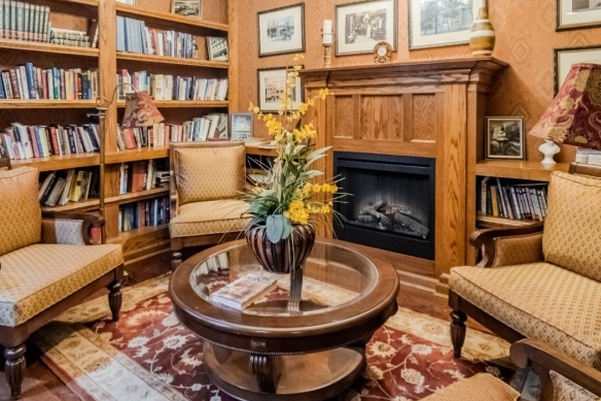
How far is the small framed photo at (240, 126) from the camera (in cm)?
438.7
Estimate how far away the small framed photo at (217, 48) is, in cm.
447.3
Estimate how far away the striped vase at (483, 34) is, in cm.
297.7
